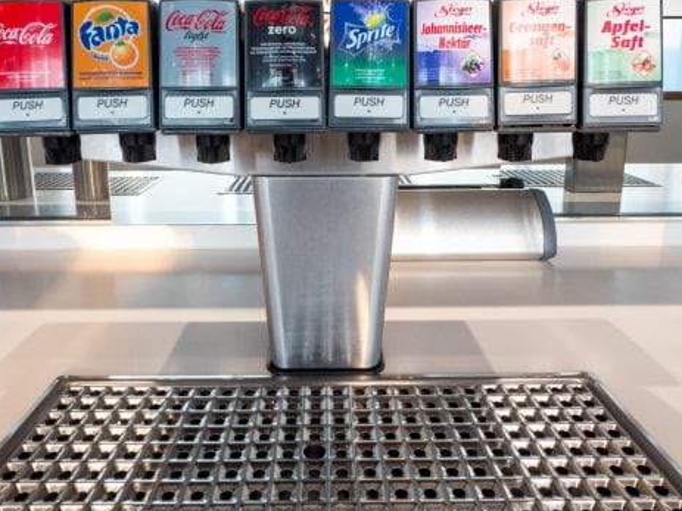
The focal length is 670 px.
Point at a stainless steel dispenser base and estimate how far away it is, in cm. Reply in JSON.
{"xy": [326, 268], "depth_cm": 62.7}
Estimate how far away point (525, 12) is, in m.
0.55
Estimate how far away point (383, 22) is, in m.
0.55
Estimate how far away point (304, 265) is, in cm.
62.6
